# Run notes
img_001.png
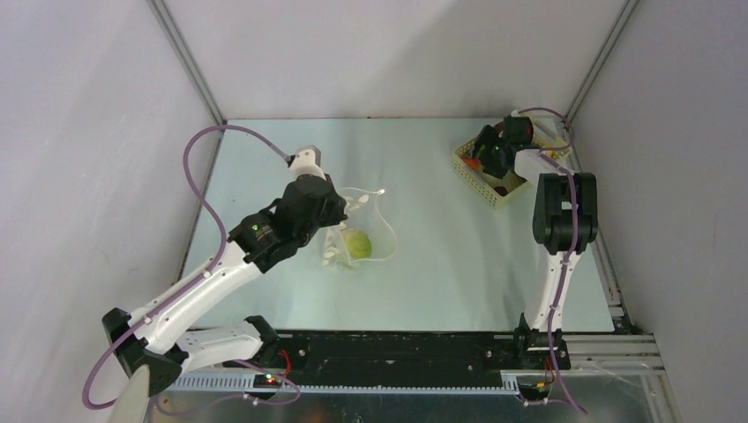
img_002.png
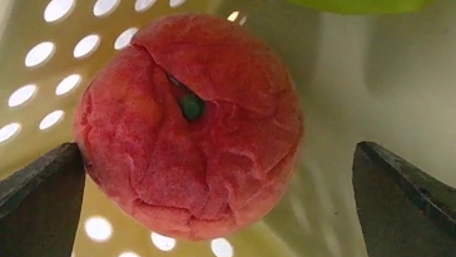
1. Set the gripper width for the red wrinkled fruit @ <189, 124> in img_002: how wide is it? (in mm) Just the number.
56
